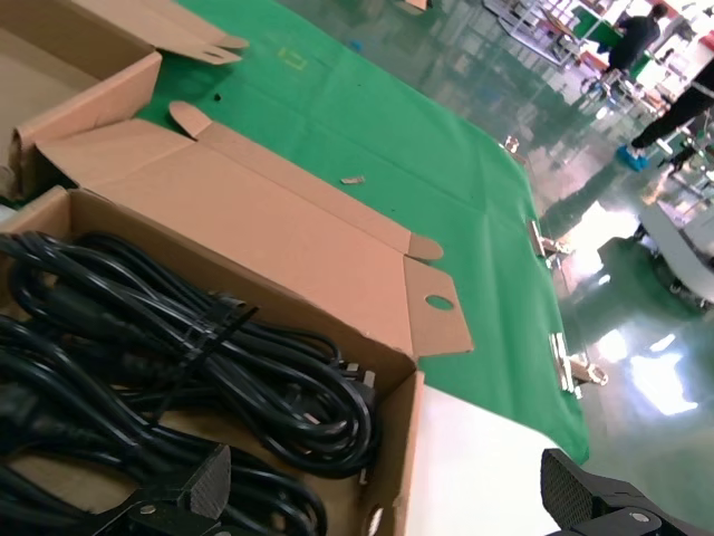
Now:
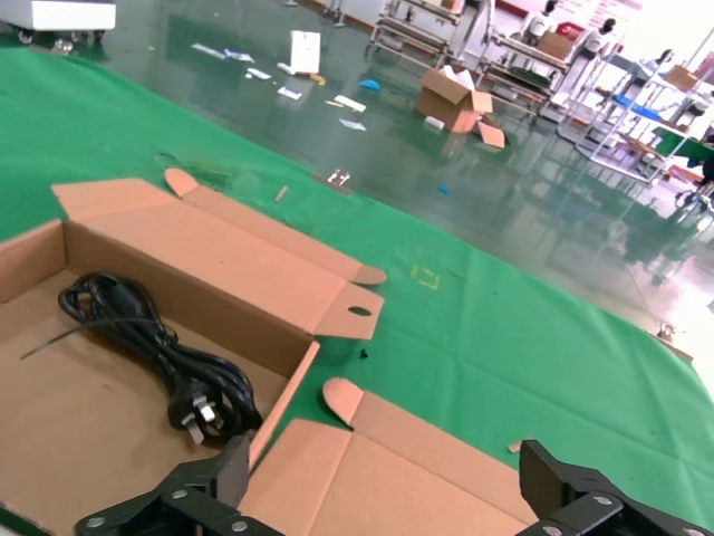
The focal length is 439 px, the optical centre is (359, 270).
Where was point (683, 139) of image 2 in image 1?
[597, 21]
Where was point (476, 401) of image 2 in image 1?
[320, 148]
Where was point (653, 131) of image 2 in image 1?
[572, 10]
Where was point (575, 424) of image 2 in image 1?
[405, 179]
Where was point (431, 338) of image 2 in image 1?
[287, 101]
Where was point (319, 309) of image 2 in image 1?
[170, 41]
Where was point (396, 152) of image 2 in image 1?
[309, 0]
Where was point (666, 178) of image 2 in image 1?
[577, 63]
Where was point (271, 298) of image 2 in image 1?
[114, 18]
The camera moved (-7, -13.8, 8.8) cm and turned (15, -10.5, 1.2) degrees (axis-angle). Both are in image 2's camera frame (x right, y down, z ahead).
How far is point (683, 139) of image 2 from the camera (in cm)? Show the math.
Same point in image 1: (597, 21)
Lens distortion: small
With the camera's turn undone = (597, 21) rotated by (-15, 10.5, -1.2) degrees = (674, 131)
Shift in x = 674 - 683 = -9 px, too small to triangulate
Depth ~ 563.2 cm
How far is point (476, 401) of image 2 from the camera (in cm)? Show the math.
Same point in image 1: (320, 148)
Lens distortion: small
With the camera's turn undone = (320, 148) rotated by (-15, 10.5, -1.2) degrees = (400, 266)
Shift in y = 266 - 401 = -135 px
Pixels from centre = 266 - 270 = -4 px
Depth = (focal length * move down - pixels from centre * move ahead) / shift = (439 * (-13.8) - (-4) * 8.8) / (-135) = (-6058.2 - (-35.2)) / (-135) = -6023 / (-135) = 44.6 cm
